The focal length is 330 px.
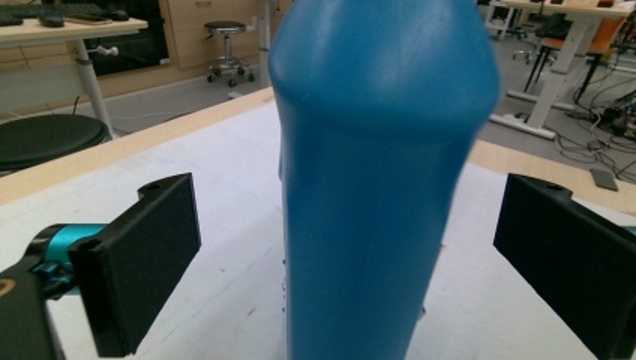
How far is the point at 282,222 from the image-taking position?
262 mm

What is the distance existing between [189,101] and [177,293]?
231.2 cm

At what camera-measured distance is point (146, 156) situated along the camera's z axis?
33.7 cm

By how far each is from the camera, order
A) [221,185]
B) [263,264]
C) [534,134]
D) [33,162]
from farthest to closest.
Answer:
1. [534,134]
2. [33,162]
3. [221,185]
4. [263,264]

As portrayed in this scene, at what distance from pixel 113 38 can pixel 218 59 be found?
30.08 inches

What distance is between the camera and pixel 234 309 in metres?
0.194

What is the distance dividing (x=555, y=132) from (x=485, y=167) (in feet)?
7.118

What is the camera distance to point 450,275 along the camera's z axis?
22.7 cm

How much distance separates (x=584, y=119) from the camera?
2409 millimetres

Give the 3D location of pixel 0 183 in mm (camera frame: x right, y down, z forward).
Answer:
(-311, 4, 317)

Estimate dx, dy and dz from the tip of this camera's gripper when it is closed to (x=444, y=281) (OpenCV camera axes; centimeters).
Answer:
(7.7, 6.2, 10.8)

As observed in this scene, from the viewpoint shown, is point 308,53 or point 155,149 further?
point 155,149

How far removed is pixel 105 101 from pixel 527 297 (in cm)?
258.9

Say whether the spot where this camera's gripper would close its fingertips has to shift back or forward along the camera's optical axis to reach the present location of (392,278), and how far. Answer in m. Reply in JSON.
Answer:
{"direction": "back", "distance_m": 0.035}

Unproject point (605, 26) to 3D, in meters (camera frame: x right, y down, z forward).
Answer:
(2.097, -1.123, 2.368)

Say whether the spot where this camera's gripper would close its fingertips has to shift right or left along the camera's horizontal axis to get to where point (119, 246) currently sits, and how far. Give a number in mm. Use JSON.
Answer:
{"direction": "left", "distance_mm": 48}

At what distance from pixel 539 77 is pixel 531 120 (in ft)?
4.655

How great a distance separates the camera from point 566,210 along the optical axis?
73mm

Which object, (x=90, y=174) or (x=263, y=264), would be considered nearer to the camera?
(x=263, y=264)

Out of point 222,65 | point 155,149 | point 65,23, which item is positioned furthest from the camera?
point 222,65

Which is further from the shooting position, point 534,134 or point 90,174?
point 534,134

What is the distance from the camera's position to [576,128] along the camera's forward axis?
2263 millimetres

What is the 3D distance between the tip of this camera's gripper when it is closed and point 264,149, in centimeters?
26.3

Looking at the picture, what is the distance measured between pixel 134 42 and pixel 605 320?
271.1 centimetres

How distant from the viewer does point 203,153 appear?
34.8 centimetres

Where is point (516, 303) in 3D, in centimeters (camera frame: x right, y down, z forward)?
(12.8, 8.0, 20.9)

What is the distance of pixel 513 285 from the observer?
22.1 centimetres
